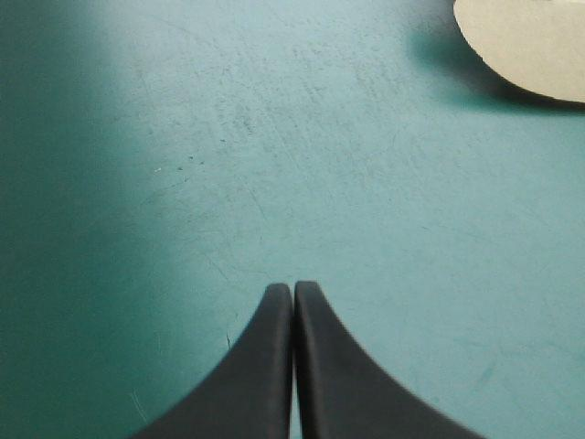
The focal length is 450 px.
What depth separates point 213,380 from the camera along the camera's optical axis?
0.243ft

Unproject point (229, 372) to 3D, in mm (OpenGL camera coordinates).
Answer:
(-10, -30, -76)

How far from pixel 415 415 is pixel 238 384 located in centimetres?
2.7

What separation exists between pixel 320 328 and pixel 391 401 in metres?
0.026

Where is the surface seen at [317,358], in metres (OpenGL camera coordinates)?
(0.005, -0.029, -0.080)

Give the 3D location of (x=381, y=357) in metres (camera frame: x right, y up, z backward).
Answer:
(0.046, -0.081, -0.228)

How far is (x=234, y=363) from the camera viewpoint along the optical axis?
0.079 meters

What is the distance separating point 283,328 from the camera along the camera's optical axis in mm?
92

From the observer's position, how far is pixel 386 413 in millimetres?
63

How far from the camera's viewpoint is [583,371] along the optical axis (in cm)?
23.0

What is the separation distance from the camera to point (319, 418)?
0.204ft

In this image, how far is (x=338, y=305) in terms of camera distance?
24.3 centimetres

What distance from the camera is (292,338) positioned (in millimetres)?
98

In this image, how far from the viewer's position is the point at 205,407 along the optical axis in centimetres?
6.6
